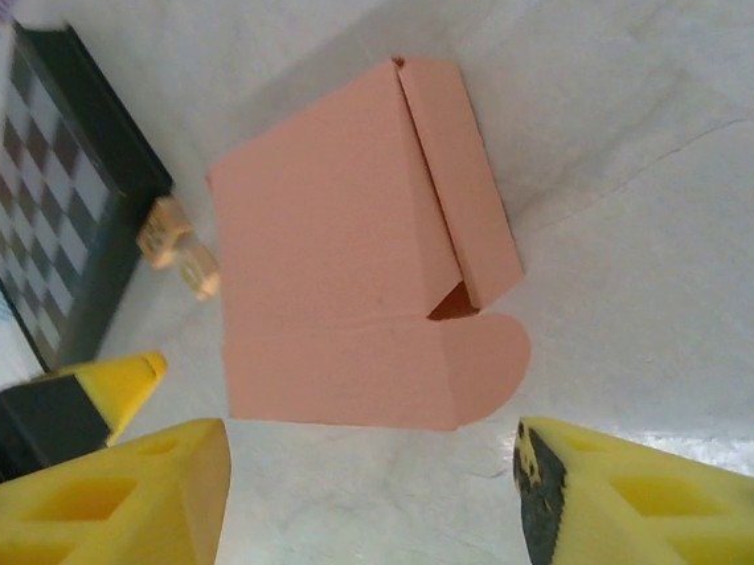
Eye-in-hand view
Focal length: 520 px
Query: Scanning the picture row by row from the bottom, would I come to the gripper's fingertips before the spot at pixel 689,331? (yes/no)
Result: yes
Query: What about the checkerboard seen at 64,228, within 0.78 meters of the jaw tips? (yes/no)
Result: yes
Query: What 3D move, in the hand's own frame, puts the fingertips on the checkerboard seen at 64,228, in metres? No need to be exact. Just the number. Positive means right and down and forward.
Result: (-0.26, 0.11, 0.34)
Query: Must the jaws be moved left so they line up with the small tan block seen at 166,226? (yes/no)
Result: yes
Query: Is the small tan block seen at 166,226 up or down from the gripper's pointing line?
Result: down
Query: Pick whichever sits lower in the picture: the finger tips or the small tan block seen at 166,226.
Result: the finger tips
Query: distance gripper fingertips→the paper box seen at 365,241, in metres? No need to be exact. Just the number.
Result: 0.12
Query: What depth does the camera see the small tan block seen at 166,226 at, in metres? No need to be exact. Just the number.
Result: 0.39
